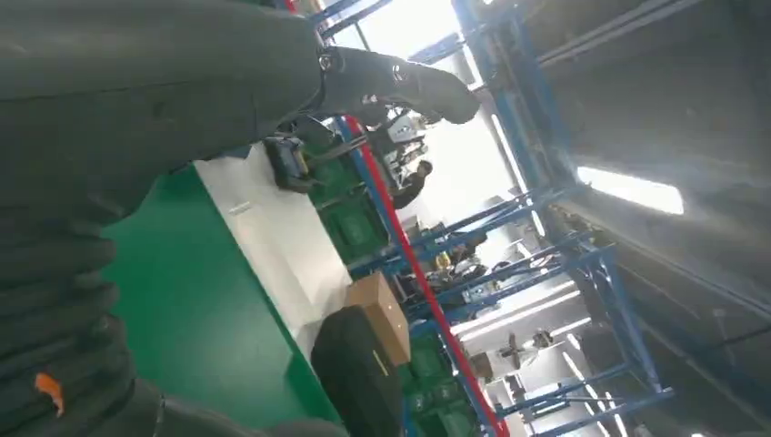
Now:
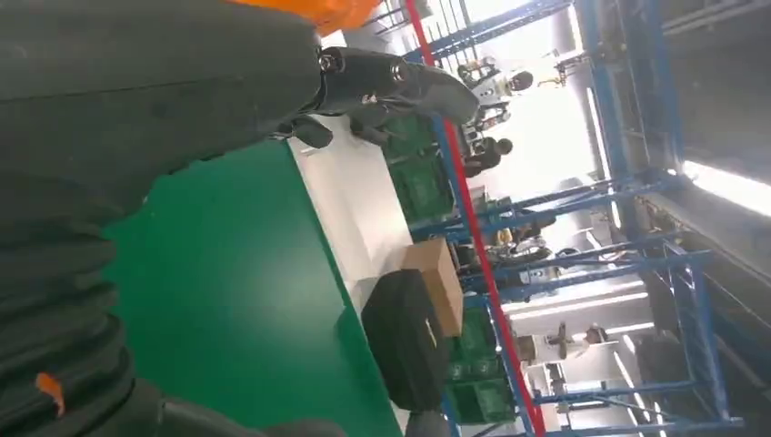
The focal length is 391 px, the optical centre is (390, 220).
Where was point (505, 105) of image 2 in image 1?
[421, 138]
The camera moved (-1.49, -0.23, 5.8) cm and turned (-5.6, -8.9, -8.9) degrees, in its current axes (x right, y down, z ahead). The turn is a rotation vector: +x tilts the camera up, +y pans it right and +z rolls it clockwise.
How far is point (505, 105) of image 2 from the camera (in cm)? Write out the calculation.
Same point in image 1: (421, 138)
Lens distortion: small
With the camera's turn undone = (421, 138) rotated by (5.6, 8.9, 8.9) degrees = (501, 105)
Shift in x = 501 - 505 = -4 px, too small to triangulate
Depth ≈ 299.6 cm
